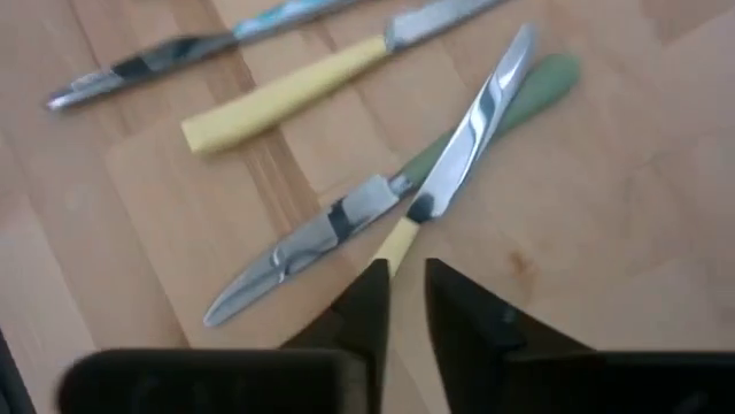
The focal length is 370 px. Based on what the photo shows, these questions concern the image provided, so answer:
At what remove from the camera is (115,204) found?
19.3 centimetres

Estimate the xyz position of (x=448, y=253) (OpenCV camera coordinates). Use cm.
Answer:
(3.8, 2.1, 17.8)

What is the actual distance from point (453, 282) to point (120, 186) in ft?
0.61

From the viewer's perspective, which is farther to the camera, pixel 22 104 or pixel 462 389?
pixel 22 104

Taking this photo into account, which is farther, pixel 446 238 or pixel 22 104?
pixel 22 104

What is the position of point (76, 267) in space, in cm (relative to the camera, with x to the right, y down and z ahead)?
(-15.4, 3.1, 19.3)

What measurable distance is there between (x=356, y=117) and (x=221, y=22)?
0.292ft

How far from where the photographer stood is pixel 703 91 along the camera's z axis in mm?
173

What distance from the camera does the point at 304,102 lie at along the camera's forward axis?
0.19m

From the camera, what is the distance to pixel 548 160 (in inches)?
6.94

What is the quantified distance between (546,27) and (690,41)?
67 mm

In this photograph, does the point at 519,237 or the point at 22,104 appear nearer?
the point at 519,237

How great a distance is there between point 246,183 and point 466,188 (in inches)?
4.31

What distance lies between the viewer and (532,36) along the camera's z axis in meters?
0.18

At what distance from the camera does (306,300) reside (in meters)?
0.18

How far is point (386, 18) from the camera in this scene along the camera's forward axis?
0.19 meters

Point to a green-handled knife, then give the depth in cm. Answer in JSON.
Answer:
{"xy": [540, 79], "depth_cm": 17.5}

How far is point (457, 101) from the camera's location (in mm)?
181
